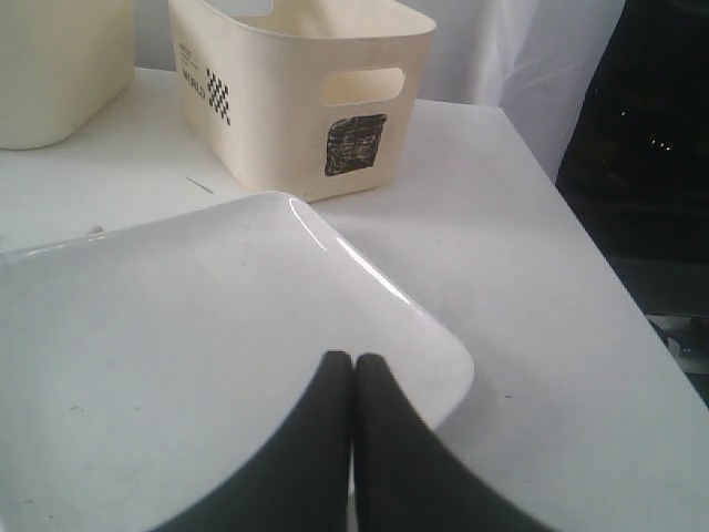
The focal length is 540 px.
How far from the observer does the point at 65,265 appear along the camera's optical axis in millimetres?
366

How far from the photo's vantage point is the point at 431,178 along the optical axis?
56.5 cm

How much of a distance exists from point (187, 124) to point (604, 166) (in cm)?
80.5

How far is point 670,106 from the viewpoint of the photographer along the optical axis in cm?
103.9

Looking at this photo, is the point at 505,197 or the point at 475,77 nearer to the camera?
the point at 505,197

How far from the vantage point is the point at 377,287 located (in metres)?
0.393

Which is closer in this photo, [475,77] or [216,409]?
[216,409]

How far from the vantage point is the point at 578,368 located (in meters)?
0.366

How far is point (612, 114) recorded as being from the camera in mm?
1038

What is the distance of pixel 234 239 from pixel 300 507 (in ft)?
1.223

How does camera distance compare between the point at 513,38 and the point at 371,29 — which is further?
the point at 513,38

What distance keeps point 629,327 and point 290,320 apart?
0.813ft

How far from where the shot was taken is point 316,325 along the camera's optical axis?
0.363 metres

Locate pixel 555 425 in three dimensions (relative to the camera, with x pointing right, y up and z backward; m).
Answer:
(0.120, -0.108, -0.326)

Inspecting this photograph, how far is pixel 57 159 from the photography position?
1.688 ft

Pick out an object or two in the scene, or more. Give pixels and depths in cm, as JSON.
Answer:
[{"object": "white plate", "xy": [167, 331], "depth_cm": 34.5}]

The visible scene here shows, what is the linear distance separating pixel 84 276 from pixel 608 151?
97.4cm

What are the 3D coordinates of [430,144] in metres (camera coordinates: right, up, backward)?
(0.090, 0.113, -0.633)
